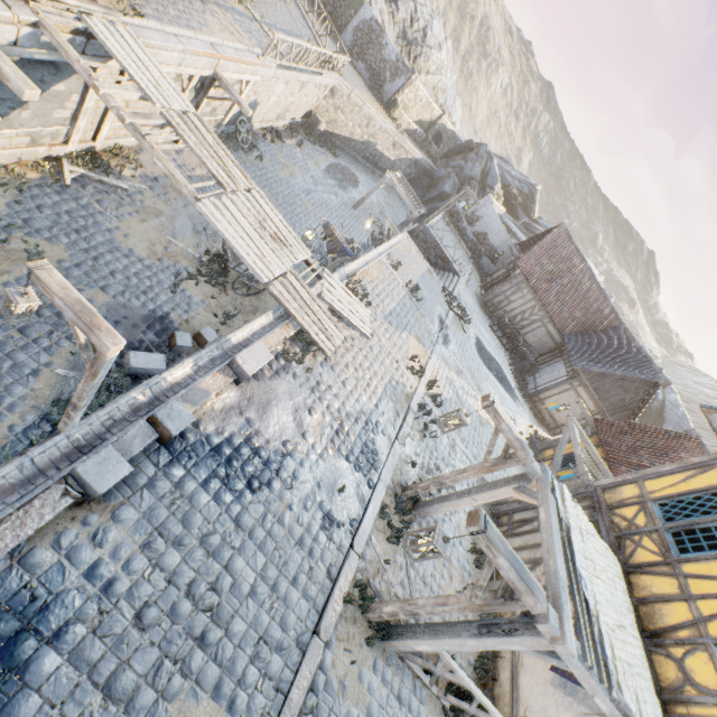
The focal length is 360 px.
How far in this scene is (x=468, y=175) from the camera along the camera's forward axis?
110ft

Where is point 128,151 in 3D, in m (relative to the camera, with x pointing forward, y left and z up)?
(11.03, 7.08, 6.36)

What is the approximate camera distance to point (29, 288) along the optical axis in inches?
200

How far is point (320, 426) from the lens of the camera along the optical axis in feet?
23.8

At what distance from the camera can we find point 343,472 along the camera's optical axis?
23.5 ft

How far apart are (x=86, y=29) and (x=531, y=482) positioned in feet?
41.3

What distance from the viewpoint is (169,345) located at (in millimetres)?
9203

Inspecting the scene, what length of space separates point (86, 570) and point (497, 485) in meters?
6.63

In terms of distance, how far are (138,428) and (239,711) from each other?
3.54 m

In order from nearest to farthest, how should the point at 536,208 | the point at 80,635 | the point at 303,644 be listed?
1. the point at 80,635
2. the point at 303,644
3. the point at 536,208

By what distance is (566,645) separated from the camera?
14.1 feet

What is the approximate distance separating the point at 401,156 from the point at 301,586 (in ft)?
107

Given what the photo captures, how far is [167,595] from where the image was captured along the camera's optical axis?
4.16 meters

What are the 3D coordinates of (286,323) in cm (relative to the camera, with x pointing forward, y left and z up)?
(766, 154, 75)

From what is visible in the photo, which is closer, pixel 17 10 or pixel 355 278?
pixel 17 10

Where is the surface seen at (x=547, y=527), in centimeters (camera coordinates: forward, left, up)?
(573, -302, -270)

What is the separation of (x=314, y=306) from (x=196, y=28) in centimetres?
1010

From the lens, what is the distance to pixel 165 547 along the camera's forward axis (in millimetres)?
4352

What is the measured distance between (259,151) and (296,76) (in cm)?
365

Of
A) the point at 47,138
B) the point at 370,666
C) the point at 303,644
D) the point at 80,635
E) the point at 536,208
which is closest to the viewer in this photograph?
the point at 80,635

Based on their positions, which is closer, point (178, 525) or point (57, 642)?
point (57, 642)

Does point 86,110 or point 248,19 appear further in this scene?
point 248,19

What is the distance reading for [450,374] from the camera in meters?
13.7
